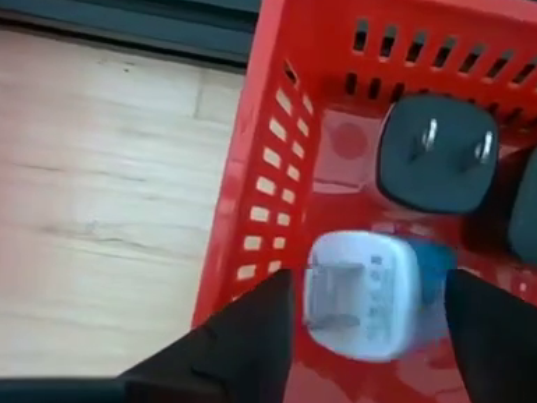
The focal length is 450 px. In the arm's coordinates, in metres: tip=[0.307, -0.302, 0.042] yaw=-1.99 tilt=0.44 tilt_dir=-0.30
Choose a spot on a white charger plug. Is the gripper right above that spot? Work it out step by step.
White charger plug: at (359, 296)
Where the gripper would land: (370, 287)
Error right in the picture ≈ -0.002 m
Error up in the picture ≈ -0.002 m
Picture right, in the arm's axes = (cos(yaw), sin(yaw)) = (cos(-1.99), sin(-1.99)) = (-0.407, -0.913)
Picture up, in the arm's axes = (-sin(yaw), cos(yaw)) = (0.913, -0.407)
Move = error right × picture right + error up × picture up = -0.002 × (-0.407, -0.913) + (-0.002) × (0.913, -0.407) = (-0.001, 0.003) m
Target = tip + move = (0.307, -0.302) + (-0.001, 0.003) = (0.306, -0.299) m
Distance to move = √((-0.001)² + 0.003²) = 0.003 m
Lined up (within 0.02 m)? 0.003 < 0.02, so yes
